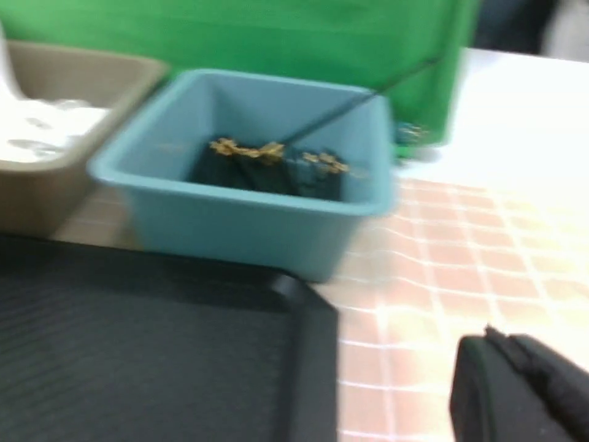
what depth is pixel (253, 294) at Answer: 43.3cm
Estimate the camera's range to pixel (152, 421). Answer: 32.4cm
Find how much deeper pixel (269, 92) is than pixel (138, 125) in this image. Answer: 15.2cm
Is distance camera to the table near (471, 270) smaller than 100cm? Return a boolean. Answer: true
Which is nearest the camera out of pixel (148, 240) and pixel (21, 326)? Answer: pixel (21, 326)
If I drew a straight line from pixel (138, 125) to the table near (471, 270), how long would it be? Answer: 32.0cm
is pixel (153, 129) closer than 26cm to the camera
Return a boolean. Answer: false
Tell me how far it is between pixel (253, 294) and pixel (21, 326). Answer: 16.5cm
